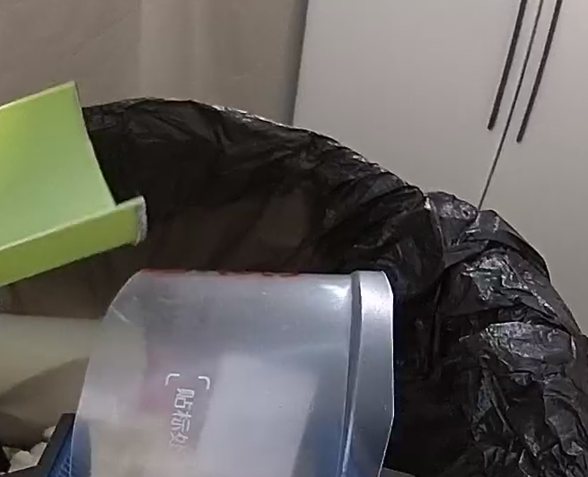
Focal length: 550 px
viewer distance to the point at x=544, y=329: 4.9 in
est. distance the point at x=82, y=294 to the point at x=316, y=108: 43.3 in
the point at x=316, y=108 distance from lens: 50.8 in
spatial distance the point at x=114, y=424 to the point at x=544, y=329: 4.0 in
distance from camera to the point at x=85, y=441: 3.9 in
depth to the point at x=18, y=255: 4.9 in
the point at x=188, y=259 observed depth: 9.8 in
